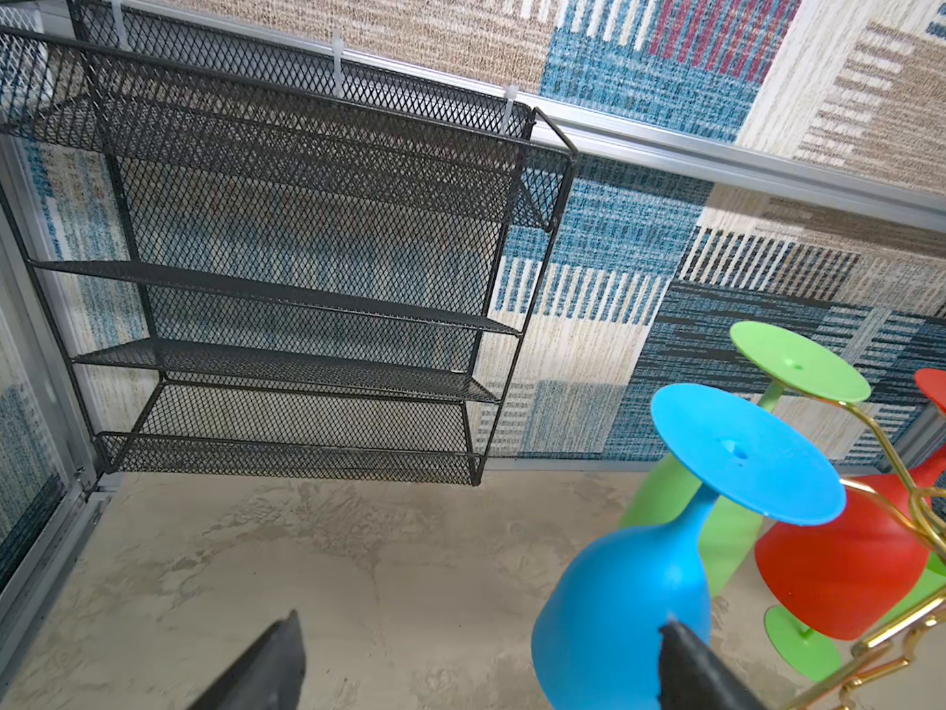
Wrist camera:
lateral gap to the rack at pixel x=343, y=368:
left 13.9 cm
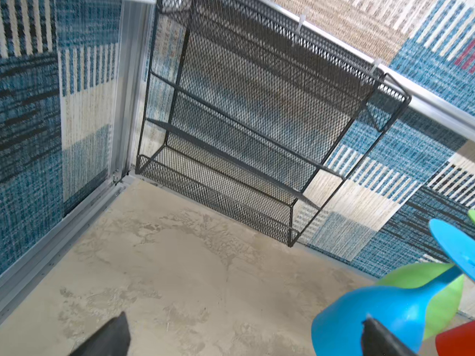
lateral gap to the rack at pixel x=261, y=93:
right 4.0 cm
